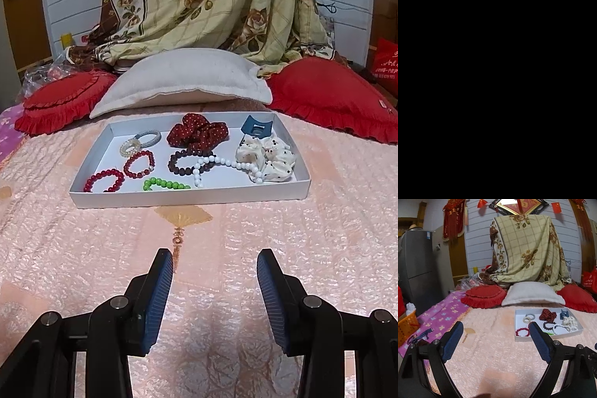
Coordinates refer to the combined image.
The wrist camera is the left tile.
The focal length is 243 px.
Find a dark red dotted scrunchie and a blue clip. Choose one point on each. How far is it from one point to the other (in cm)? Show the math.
Dark red dotted scrunchie: at (197, 133), depth ≈ 40.0 cm
Blue clip: at (258, 130), depth ≈ 43.3 cm
Difference across the image ≈ 11.2 cm
Depth difference = 43.3 - 40.0 = 3.3 cm
Distance = √(difference across the image² + depth difference²) = √(11.2² + 3.3²) = 11.7 cm
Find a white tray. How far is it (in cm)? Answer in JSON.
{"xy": [114, 199], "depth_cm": 30.8}
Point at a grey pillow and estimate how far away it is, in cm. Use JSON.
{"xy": [185, 76], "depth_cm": 48.1}
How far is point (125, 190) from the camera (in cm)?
34.6
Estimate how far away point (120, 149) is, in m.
0.414
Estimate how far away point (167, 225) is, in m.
0.298
